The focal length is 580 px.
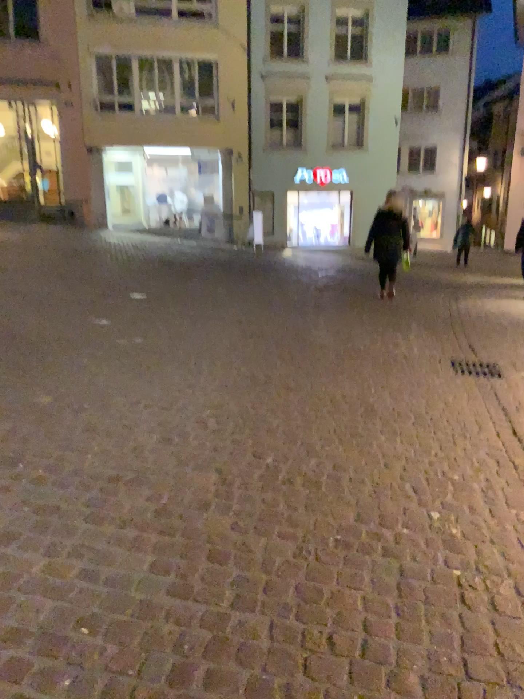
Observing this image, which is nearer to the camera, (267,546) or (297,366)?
(267,546)

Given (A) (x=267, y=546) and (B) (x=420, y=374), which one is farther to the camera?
(B) (x=420, y=374)

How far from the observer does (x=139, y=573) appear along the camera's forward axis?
1.99 m

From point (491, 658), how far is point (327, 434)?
164 cm

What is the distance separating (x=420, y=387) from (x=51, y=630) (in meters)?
3.05

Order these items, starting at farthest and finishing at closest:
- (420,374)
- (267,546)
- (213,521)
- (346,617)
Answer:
1. (420,374)
2. (213,521)
3. (267,546)
4. (346,617)

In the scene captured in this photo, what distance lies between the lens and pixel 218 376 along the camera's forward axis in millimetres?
4148

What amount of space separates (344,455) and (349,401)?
2.74 ft

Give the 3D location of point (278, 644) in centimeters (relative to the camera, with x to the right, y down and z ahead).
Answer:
(5, 89, 171)

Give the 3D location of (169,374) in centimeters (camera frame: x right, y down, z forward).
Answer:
(-65, 23, 414)

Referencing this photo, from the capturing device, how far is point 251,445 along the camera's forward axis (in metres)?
3.06

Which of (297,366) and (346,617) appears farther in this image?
(297,366)

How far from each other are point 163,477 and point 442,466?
140cm

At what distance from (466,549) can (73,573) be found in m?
1.45

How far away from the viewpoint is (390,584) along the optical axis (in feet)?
6.57

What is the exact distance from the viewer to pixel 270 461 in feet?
9.50

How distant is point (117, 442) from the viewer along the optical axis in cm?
299

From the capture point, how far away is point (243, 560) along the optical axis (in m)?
2.10

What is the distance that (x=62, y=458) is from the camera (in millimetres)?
2783

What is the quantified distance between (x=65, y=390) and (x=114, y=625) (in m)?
2.17

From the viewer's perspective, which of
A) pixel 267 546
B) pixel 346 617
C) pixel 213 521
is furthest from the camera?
pixel 213 521

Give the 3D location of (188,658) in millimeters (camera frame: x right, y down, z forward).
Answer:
(-204, 887, 1634)

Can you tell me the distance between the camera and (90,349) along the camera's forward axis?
463 centimetres
